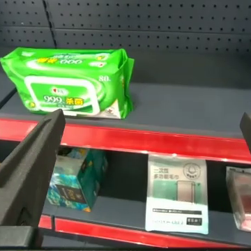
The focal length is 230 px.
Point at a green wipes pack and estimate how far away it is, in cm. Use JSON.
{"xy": [68, 82], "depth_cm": 34.6}
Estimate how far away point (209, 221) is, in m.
0.667
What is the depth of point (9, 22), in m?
0.618
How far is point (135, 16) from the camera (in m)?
0.554
